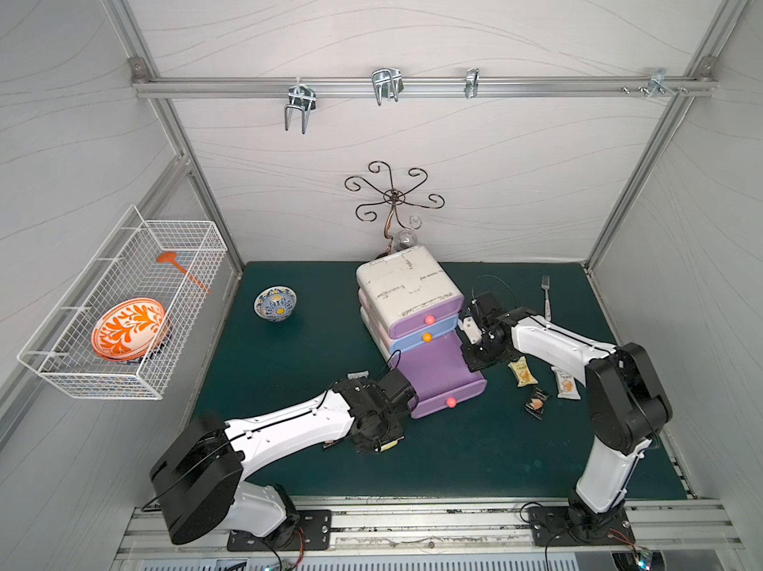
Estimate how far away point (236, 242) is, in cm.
117.2
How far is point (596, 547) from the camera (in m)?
0.73
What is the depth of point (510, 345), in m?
0.69
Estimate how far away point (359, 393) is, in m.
0.61
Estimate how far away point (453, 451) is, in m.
0.85
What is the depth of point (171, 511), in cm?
42.0
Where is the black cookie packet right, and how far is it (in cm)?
(535, 405), 91.0 cm
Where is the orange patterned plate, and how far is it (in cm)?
(133, 328), 65.2 cm
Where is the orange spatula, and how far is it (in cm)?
(168, 256), 79.4 cm
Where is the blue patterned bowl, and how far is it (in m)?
(274, 303), 1.103 m
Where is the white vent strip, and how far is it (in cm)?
(305, 568), 70.9 cm
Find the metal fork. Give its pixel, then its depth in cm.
(546, 281), 119.7 cm
